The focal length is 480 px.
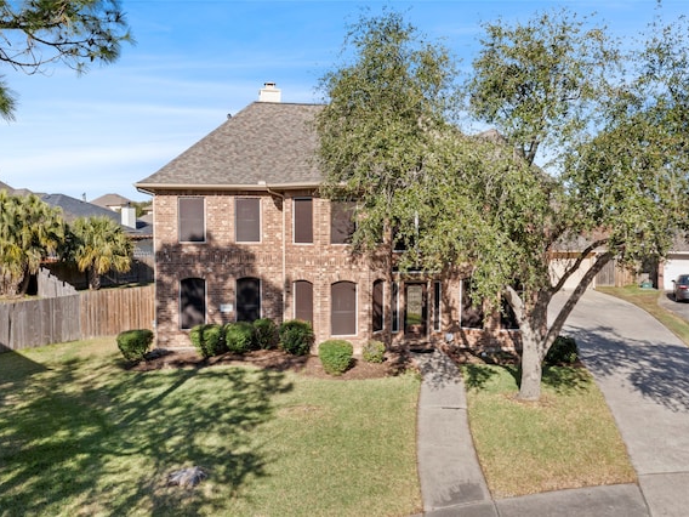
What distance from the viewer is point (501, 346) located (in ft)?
54.9

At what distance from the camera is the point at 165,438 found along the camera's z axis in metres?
9.48

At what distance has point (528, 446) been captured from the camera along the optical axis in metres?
9.11

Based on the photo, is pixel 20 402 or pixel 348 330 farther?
pixel 348 330

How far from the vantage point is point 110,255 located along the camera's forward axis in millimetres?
27433

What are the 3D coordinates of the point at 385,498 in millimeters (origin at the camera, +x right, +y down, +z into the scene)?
(632, 3733, 7424)

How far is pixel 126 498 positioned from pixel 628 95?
1156 cm

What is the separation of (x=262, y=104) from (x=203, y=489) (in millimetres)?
15696

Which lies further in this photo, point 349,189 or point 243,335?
point 243,335

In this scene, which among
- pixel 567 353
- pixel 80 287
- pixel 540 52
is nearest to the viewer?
pixel 540 52

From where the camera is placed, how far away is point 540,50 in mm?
10198

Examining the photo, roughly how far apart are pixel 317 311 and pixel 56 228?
1738 cm

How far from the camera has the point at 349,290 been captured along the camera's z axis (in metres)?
15.6

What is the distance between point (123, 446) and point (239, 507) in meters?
3.40

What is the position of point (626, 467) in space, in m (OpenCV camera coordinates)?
(4.92, 3.65, 8.32)

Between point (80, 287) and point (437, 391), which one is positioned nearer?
point (437, 391)

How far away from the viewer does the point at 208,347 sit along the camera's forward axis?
15.0m

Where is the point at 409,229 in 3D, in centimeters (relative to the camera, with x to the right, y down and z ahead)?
(145, -64, 1064)

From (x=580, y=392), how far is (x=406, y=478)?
6303mm

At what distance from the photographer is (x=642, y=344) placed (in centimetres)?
1730

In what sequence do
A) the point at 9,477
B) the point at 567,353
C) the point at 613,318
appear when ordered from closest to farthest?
the point at 9,477 < the point at 567,353 < the point at 613,318

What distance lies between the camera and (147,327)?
19682 millimetres

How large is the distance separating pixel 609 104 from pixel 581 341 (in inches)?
418
